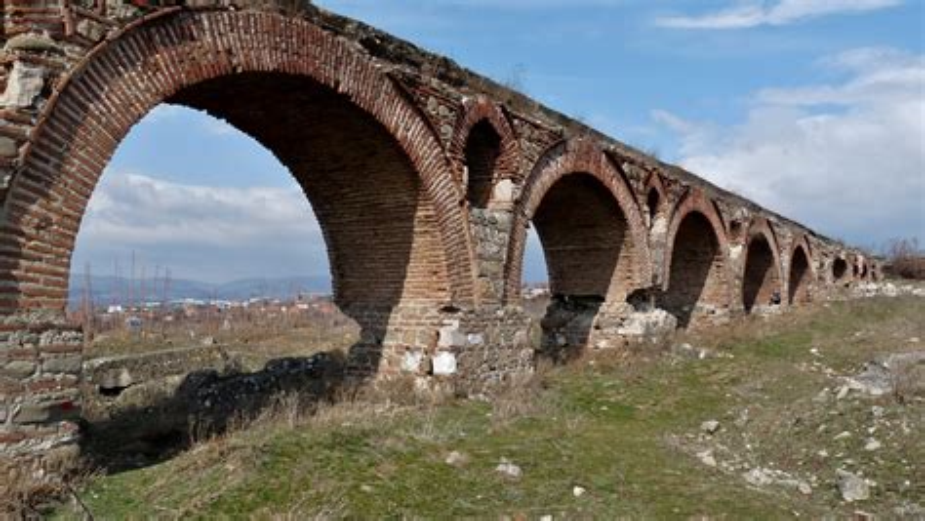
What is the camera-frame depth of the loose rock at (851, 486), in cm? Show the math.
Edge pixels: (837, 487), (870, 487)
Actual size across the view ≈ 24.9 cm
Size in the image = 870 − 837 = 33 px
Focal length ≈ 760 px
Distance from the camera = focal length × actual size ÷ size in the image = 760 × 24.9 ÷ 33 = 573.5 cm
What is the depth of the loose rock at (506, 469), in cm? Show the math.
Edge pixels: (497, 463), (522, 475)
Actual size across the view ≈ 21.8 cm
Size in the image = √((522 − 497)² + (475 − 463)²) = 28 px
Distance from the camera = focal length × actual size ÷ size in the image = 760 × 21.8 ÷ 28 = 591.7 cm
